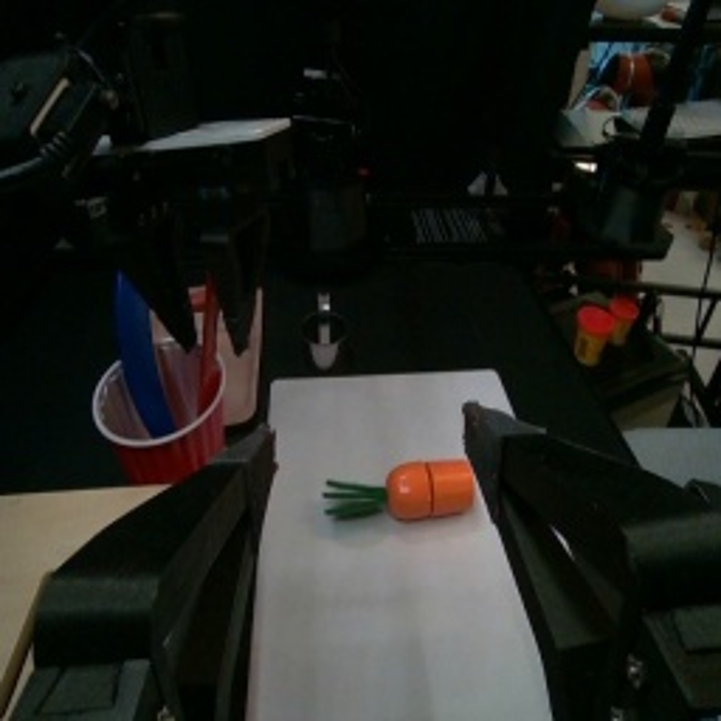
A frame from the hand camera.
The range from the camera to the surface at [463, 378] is 0.543 meters.
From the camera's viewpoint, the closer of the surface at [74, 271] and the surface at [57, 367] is the surface at [57, 367].
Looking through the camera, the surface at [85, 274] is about 0.660 meters away.
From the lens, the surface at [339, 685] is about 0.327 meters away.
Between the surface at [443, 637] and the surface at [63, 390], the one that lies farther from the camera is the surface at [63, 390].
